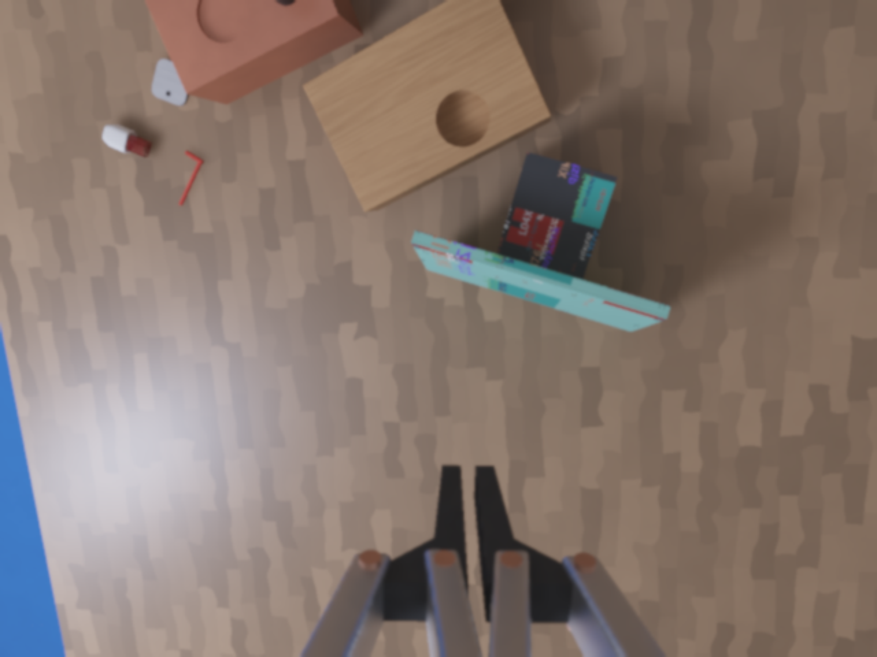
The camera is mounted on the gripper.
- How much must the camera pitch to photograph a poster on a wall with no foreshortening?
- 74°
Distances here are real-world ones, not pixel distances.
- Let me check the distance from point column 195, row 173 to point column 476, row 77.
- 8.9 in
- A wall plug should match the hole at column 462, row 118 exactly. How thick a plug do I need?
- 1.4 in
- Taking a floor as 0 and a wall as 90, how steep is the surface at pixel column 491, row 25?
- 0°
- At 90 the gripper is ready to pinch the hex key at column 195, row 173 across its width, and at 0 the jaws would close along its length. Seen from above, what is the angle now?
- 60°
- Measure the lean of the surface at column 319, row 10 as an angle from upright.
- 90°
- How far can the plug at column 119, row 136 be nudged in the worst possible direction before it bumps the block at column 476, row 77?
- 5.5 in
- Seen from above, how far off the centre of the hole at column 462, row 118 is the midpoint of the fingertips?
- 5.0 in
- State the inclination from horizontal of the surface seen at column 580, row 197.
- 0°
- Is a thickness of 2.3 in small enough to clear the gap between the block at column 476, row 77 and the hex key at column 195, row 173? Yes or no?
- yes
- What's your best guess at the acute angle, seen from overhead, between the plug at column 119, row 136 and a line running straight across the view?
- 22°
